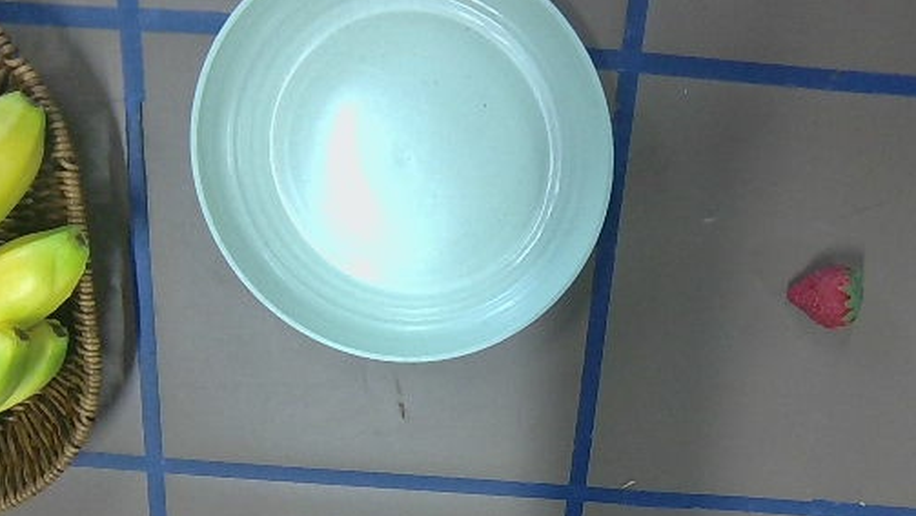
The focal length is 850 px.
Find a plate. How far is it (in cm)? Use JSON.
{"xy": [403, 134], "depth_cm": 41.7}
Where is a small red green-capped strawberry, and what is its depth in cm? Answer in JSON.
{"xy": [829, 294], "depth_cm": 42.6}
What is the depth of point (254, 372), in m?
0.463
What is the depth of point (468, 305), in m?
0.438
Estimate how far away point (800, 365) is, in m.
0.466
